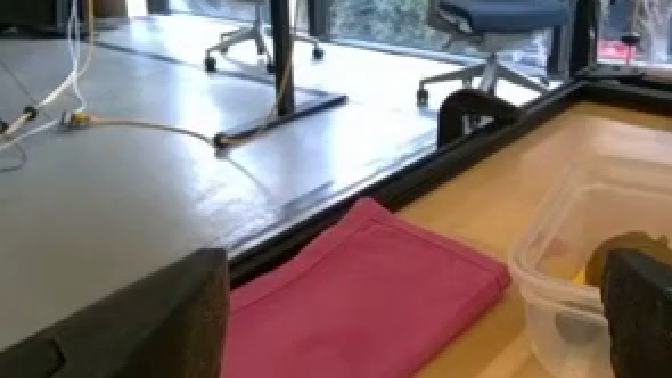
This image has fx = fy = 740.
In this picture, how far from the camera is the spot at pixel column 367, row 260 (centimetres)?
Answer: 46.0 cm
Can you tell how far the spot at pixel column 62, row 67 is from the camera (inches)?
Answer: 175.1 in
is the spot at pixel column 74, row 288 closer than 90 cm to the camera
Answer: no
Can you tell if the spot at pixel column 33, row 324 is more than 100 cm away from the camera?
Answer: yes
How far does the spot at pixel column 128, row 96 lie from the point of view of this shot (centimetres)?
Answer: 388.0 cm
